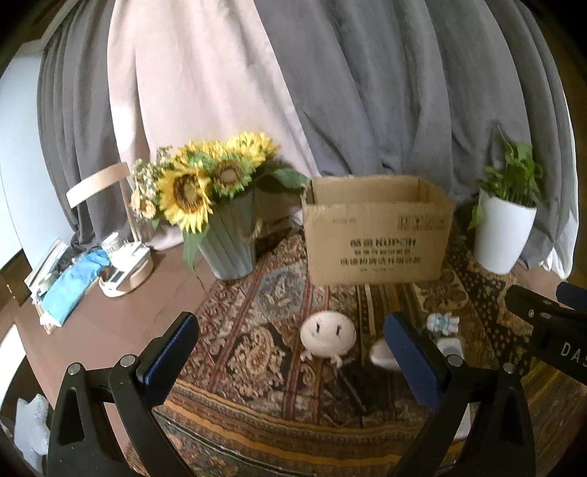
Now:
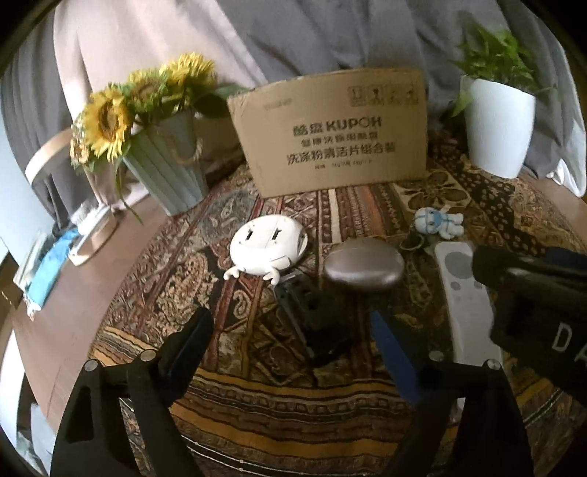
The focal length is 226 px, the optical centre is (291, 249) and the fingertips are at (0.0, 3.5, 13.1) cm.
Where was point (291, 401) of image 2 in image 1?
[347, 436]
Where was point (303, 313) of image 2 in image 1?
[360, 386]
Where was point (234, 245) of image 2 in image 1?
[306, 335]
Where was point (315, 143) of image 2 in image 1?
[364, 253]
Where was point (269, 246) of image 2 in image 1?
[335, 340]
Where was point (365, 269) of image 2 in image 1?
[393, 357]
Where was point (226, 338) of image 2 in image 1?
[301, 399]
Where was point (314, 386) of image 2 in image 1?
[361, 426]
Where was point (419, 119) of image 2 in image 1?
[443, 240]
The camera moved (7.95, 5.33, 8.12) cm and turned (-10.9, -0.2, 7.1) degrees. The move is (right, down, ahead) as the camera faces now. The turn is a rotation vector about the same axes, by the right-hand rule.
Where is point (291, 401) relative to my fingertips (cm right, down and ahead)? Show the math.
Match in image 1: (347, 436)
Lens distortion: too large to triangulate
Depth ≈ 11.7 cm
Right of the camera ≈ 0.0 cm
Down from the camera ≈ 9.5 cm
Offset = (right, down, depth) − fingertips = (0.0, 9.5, 11.7) − (0.0, 3.5, 13.1) = (0.0, 6.0, -1.4) cm
Between the fingers? no
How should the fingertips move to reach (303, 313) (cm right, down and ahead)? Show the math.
Match in image 1: (360, 386)
Lens distortion: too large to triangulate
Depth ≈ 14.0 cm
Right of the camera = (x − centre x) × depth ÷ focal length = (303 − 291) × 14.0 ÷ 226 = 0.7 cm
Down from the camera = (y − centre y) × depth ÷ focal length = (313 − 249) × 14.0 ÷ 226 = 4.0 cm
Offset = (right, down, depth) − fingertips = (0.7, 4.0, 14.0) − (0.0, 3.5, 13.1) = (0.7, 0.5, 0.9) cm
Between the fingers? maybe
